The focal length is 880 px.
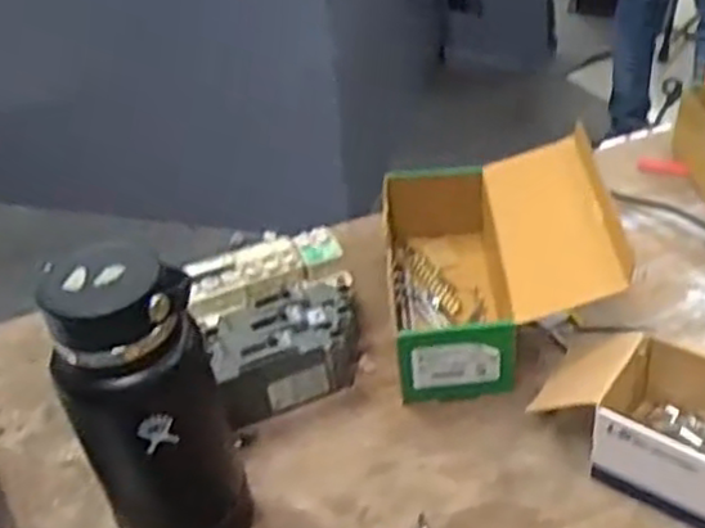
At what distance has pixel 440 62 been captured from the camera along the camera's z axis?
98.97 inches

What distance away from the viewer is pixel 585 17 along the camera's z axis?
2.607 metres

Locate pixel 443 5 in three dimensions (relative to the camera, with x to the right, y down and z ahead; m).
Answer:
(0.259, -0.722, 2.443)

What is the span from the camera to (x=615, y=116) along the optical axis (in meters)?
2.056

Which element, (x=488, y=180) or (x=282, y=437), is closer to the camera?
(x=282, y=437)

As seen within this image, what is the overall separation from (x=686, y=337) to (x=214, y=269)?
0.431 meters

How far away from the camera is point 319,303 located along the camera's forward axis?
76.8 cm

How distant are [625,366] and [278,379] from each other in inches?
11.03

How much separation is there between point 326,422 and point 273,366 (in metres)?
0.073

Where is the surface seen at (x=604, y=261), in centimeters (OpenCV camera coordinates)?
(20.5, -0.2, 69.3)

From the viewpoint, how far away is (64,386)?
1.862 feet

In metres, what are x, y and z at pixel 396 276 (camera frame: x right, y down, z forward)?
(0.046, 0.013, 0.860)

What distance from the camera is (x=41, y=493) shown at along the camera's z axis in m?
0.736

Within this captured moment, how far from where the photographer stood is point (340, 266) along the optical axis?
821 millimetres

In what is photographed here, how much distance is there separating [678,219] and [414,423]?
39.1cm

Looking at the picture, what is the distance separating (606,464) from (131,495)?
13.05 inches

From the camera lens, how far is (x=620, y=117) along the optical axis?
6.685ft

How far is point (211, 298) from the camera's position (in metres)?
0.785

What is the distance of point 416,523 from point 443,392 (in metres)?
0.119

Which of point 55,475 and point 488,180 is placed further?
point 488,180
